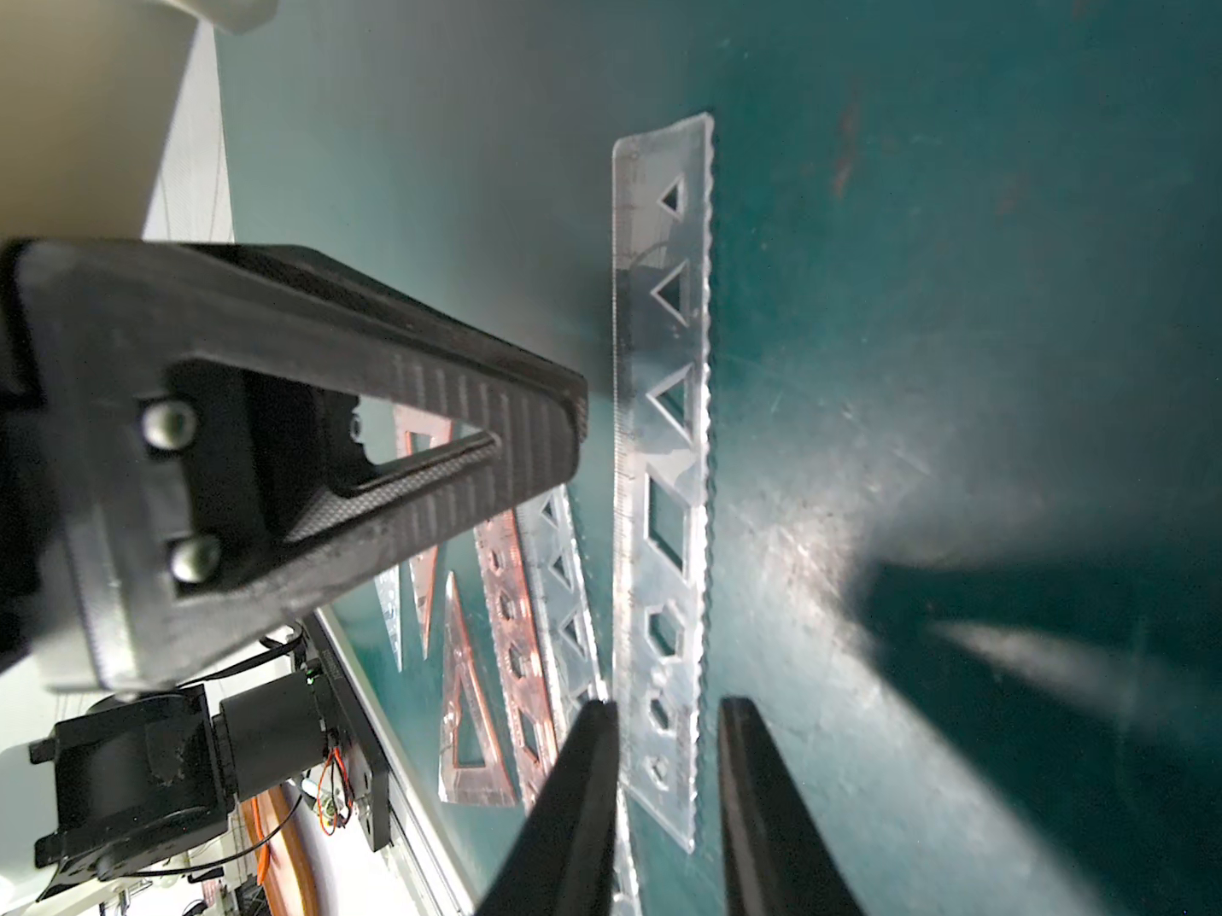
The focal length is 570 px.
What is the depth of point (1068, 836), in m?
0.083
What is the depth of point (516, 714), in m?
0.201
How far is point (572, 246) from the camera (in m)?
0.154
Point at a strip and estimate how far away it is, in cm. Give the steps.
Position in the image: (660, 163)
Edges: (662, 130), (662, 825)
Span in the image = 825 - 130 = 695 px
True span ≈ 16.0 cm
Depth = focal length * true span / span in the image = 570 * 16.0 / 695 = 13.1 cm
